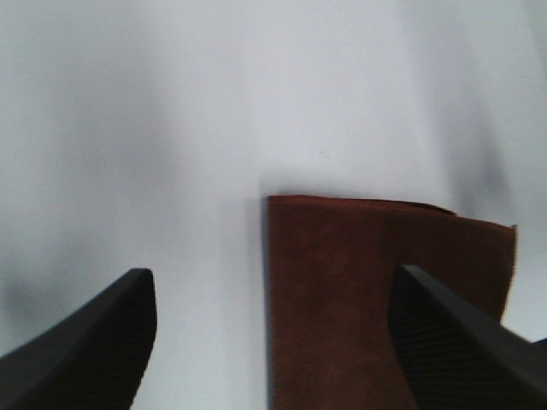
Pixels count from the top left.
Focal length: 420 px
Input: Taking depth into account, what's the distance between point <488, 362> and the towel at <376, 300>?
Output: 22.8 centimetres
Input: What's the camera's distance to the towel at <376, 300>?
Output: 29.3 centimetres
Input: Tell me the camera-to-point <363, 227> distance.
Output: 29.4 centimetres
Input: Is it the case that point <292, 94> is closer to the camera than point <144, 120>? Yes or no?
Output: no
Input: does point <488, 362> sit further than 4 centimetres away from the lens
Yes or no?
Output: yes
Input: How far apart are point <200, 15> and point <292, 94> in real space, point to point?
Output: 7.7 centimetres
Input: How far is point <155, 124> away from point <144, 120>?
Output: 0.6 centimetres
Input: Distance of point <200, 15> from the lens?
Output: 26.9 centimetres
